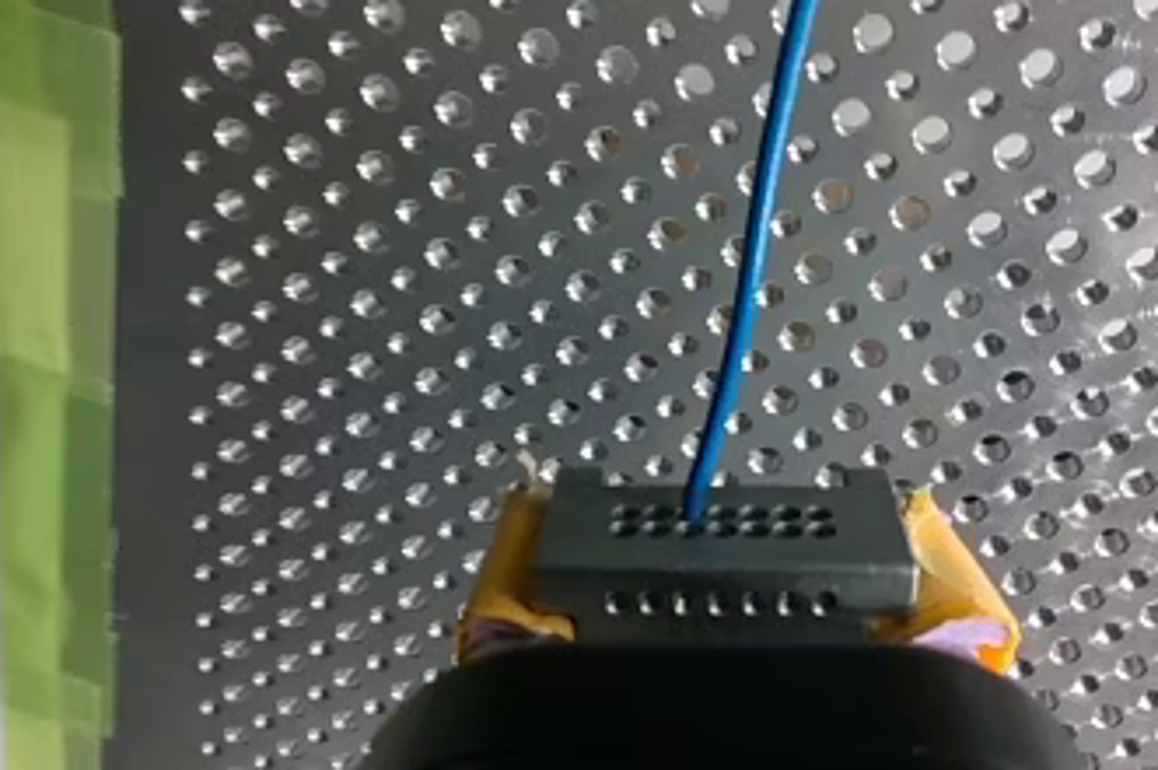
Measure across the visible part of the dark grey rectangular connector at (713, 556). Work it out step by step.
Real size ≈ 4.1 cm
Edge pixels: (537, 556), (911, 556)
Apparent size = 911 - 537 = 374 px
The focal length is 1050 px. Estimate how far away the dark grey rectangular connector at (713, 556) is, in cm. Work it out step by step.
Distance = focal length × real size / apparent size = 1050 × 4.1 / 374 = 11.5 cm
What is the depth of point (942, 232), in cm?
26.9
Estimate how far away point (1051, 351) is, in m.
0.279
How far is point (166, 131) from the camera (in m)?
0.286
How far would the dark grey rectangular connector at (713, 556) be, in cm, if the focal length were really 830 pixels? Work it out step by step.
Distance = focal length × real size / apparent size = 830 × 4.1 / 374 = 9.1 cm
